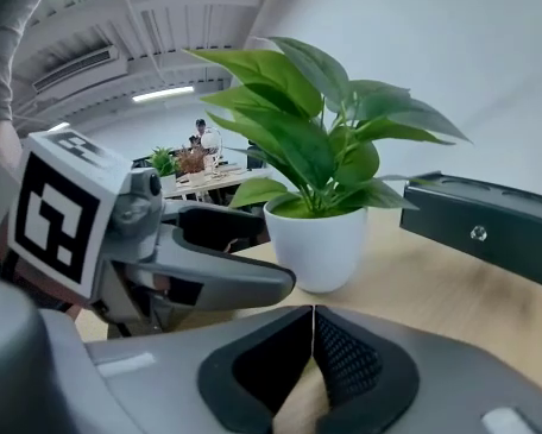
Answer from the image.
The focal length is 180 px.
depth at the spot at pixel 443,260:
14 cm
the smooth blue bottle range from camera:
can't see any smooth blue bottle
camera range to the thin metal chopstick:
not visible
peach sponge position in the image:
peach sponge not found
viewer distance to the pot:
13 cm
